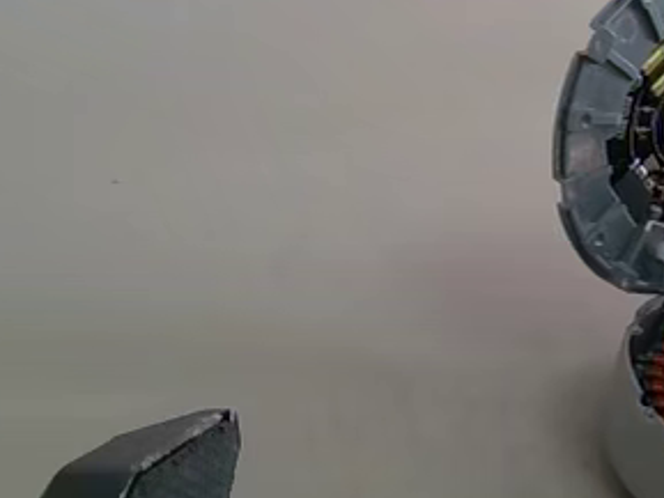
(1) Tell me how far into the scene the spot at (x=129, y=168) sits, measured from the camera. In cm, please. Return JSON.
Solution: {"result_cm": 31.9}
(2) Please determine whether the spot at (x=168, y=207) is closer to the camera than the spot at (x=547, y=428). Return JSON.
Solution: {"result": false}
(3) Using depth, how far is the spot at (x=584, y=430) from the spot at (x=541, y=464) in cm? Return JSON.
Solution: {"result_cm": 2.0}
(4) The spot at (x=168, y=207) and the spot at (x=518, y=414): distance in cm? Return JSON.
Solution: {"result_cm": 13.4}
